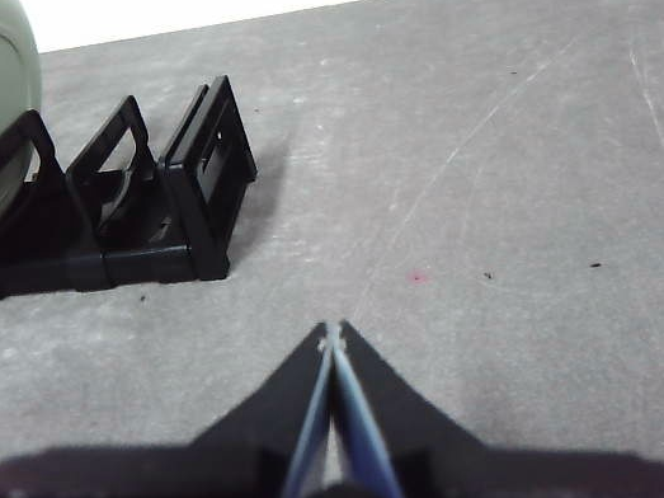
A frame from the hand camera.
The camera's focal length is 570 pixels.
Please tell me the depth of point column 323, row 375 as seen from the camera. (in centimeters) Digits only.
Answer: 10.4
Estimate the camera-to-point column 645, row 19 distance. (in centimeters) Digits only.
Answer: 51.1
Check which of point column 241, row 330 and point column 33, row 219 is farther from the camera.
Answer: point column 33, row 219
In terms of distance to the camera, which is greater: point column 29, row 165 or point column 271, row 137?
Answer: point column 271, row 137
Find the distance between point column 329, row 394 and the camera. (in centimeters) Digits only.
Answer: 11.4
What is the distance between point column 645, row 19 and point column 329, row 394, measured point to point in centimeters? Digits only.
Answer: 54.3
